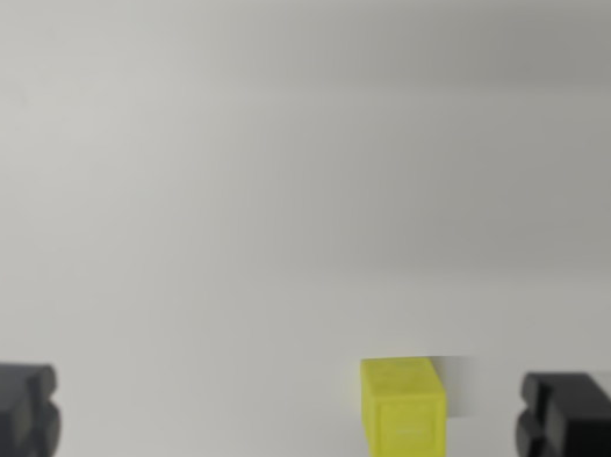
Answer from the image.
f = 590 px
Q: Please report the distance between the lens and the spot at pixel (568, 338).
A: 473 mm.
Q: Tell me the distance from the camera to the spot at pixel (582, 271).
A: 458 mm from the camera.
Q: Depth reading at the spot at pixel (265, 186)?
A: The camera is 427 mm from the spot at pixel (265, 186).
